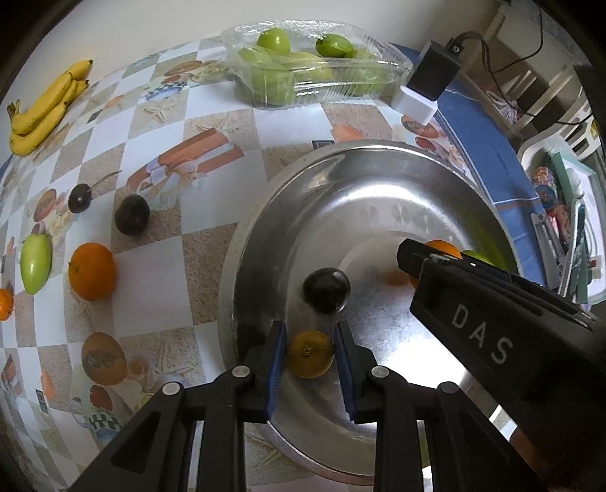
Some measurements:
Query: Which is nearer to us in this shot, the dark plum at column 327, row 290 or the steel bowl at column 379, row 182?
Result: Going with the dark plum.
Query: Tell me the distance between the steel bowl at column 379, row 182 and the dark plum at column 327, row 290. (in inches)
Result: ~3.7 inches
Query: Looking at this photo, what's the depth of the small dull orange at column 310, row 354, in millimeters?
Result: Roughly 112 millimeters.
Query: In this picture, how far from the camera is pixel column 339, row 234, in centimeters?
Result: About 15.6 centimeters from the camera.
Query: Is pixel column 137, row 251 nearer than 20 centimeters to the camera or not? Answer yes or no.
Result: Yes.
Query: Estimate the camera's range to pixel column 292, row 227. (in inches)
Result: That's 5.6 inches.
